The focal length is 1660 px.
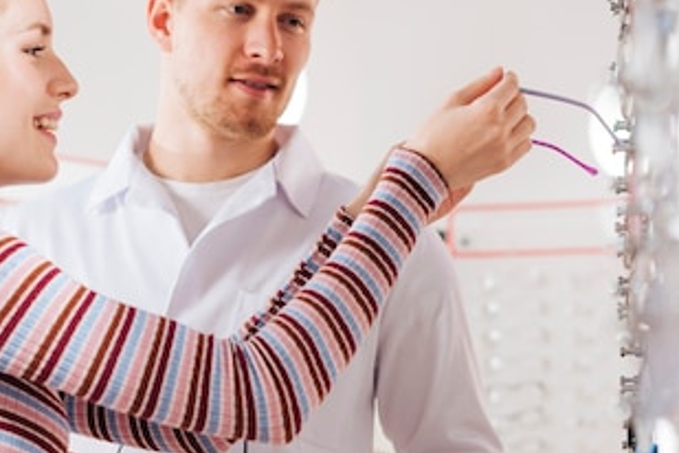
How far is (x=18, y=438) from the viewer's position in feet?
4.45

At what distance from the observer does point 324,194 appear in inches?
79.7

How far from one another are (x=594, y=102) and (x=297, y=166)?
2.19 meters

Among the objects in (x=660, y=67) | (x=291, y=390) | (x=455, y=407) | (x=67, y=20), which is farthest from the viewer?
(x=67, y=20)

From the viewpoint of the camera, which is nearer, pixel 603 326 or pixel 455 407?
pixel 455 407

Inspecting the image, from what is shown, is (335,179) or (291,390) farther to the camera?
(335,179)

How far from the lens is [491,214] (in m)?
4.48

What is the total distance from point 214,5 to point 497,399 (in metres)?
2.44

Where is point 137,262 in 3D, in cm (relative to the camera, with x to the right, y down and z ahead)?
(-24, 4, 198)

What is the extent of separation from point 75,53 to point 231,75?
2240mm

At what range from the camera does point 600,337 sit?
14.5ft

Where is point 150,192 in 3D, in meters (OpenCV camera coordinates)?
(-0.23, -0.04, 2.03)

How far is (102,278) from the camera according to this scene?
6.49 feet

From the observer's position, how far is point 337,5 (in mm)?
4885

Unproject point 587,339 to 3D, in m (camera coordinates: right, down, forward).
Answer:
(0.66, 0.30, 4.42)

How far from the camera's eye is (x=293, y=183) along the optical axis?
2.00m

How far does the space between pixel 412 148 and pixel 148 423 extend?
34cm

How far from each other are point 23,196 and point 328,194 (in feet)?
6.50

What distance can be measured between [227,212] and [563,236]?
2619 mm

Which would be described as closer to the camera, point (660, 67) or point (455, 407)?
point (660, 67)

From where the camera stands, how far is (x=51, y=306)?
135cm

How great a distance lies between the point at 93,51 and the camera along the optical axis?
4.31 meters

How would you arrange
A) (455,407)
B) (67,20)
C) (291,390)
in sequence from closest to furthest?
(291,390) → (455,407) → (67,20)
